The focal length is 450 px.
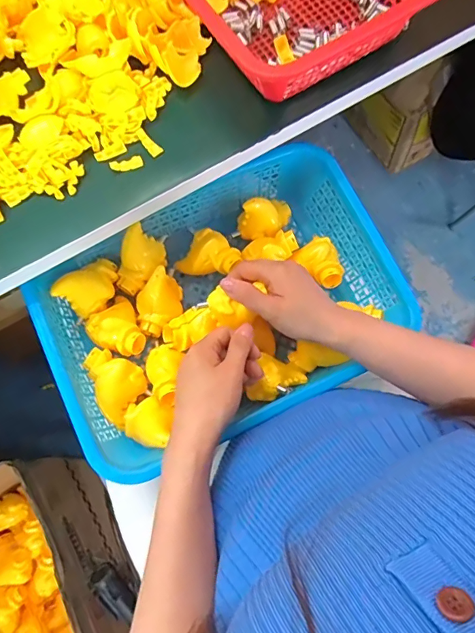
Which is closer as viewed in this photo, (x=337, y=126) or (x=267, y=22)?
(x=267, y=22)

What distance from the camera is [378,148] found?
50.16 inches

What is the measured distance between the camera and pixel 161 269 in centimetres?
46.6

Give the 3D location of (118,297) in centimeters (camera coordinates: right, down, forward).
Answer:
(-13.5, -2.1, 50.7)

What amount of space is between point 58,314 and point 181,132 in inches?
8.71

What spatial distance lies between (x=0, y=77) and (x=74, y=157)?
0.379 ft

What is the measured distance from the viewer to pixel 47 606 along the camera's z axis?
75.0cm

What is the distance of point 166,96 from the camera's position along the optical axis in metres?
0.443

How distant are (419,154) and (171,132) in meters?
1.001

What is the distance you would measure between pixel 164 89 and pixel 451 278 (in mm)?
978

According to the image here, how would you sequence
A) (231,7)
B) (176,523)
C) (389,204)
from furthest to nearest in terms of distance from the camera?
(389,204), (231,7), (176,523)

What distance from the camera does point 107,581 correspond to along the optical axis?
1.819ft

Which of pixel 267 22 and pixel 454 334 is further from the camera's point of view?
pixel 454 334

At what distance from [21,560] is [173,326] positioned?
545mm

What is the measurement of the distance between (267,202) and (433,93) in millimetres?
765

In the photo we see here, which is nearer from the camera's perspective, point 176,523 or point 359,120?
point 176,523

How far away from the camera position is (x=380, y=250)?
0.484 metres

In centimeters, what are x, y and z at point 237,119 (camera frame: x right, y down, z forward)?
(0.0, -20.0, 45.3)

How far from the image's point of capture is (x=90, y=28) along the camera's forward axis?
44.7 cm

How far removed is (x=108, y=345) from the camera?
46.3 cm

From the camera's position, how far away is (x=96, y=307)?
1.563ft

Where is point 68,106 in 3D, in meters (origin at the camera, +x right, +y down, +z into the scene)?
(-0.162, -0.201, 0.426)

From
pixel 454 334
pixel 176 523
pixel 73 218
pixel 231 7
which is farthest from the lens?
pixel 454 334
